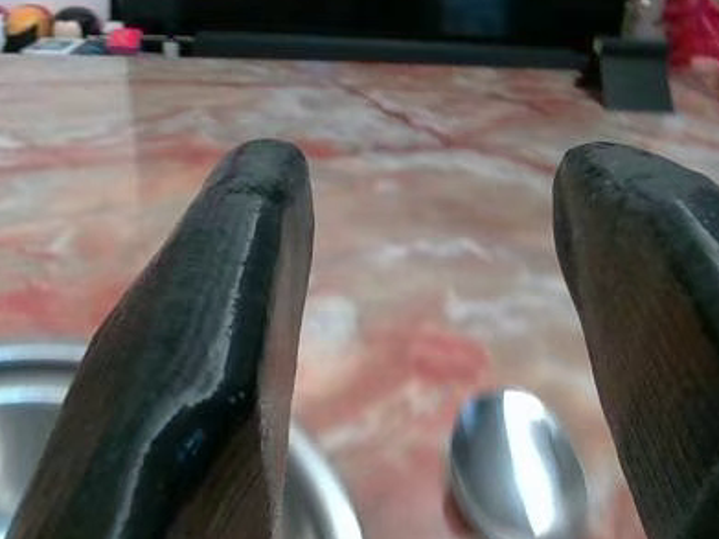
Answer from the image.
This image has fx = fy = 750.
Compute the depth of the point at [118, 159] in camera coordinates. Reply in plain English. Looks like 521 mm.
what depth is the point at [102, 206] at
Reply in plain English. Close to 438 mm.
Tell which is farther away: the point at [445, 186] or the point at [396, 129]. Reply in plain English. I think the point at [396, 129].
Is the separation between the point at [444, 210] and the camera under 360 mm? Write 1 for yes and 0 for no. 0
